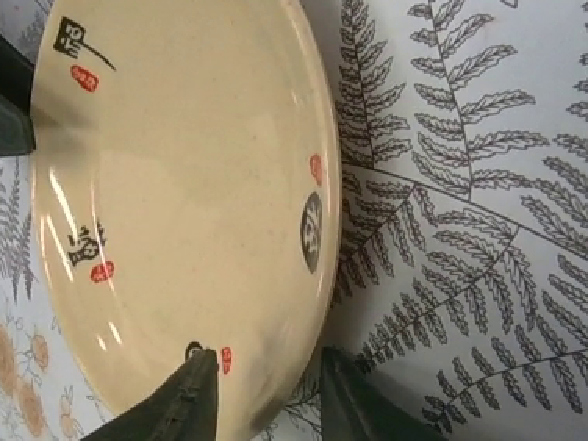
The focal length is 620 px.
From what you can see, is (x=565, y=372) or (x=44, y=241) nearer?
(x=565, y=372)

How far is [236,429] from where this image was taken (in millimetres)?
149

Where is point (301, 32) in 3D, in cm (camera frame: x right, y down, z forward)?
(0.1, -3.7, 12.6)

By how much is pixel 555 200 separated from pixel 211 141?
95mm

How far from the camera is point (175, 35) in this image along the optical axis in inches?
6.93

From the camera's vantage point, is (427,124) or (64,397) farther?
(64,397)

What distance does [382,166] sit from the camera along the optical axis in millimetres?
137

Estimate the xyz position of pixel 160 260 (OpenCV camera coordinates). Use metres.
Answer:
(-0.043, 0.013, 0.195)

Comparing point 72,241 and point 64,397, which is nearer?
point 72,241

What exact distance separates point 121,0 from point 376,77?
91mm

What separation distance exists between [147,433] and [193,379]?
29mm

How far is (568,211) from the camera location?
0.109 metres

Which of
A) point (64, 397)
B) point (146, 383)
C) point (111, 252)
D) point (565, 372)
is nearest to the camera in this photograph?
point (565, 372)

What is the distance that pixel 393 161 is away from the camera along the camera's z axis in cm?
13.5

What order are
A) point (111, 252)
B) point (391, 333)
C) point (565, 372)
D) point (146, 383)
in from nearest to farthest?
point (565, 372) → point (391, 333) → point (146, 383) → point (111, 252)

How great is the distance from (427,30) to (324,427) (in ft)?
0.283

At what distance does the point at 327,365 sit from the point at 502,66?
0.067 metres

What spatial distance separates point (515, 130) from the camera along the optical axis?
4.56 inches

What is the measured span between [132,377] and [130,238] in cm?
4.7

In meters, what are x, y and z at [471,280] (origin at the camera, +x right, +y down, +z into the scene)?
(0.035, 0.012, 0.123)

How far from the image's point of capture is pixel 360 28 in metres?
0.140

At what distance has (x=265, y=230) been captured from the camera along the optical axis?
0.159m

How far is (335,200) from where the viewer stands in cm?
12.3
